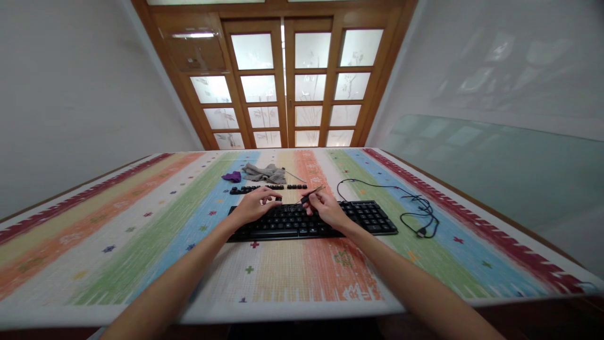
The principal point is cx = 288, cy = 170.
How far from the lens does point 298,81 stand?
1773 mm

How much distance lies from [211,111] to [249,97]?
58.3 cm

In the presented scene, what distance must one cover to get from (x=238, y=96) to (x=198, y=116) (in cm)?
66.6

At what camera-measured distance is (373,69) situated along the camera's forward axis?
1688 mm

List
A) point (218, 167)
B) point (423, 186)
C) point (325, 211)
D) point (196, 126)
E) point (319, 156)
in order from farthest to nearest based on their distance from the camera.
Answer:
point (196, 126) > point (319, 156) > point (218, 167) > point (423, 186) > point (325, 211)

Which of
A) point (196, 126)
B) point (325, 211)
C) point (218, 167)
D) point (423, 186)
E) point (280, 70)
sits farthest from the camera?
point (196, 126)

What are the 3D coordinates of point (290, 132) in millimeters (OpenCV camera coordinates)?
(25, -785, 2281)

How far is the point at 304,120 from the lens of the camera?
2121 mm

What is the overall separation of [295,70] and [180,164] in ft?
6.10

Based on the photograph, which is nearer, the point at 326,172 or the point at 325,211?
the point at 325,211

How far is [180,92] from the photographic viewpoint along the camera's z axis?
1762 mm

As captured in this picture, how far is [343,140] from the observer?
2342mm

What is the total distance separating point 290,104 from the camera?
2.00 meters

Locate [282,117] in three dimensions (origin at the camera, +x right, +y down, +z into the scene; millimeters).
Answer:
(-96, -1005, 2102)

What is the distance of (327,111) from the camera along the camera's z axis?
198.9 cm

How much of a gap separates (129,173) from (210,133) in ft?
5.61

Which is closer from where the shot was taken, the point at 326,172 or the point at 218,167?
the point at 326,172

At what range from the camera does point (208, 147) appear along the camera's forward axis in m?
2.35

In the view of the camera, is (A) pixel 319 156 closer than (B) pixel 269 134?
Yes

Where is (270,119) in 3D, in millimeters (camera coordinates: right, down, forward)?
(-278, -999, 2136)

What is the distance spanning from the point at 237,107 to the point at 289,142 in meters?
0.97

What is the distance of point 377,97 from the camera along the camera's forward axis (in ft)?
6.26

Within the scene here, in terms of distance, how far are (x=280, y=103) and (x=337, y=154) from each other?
1.64 metres
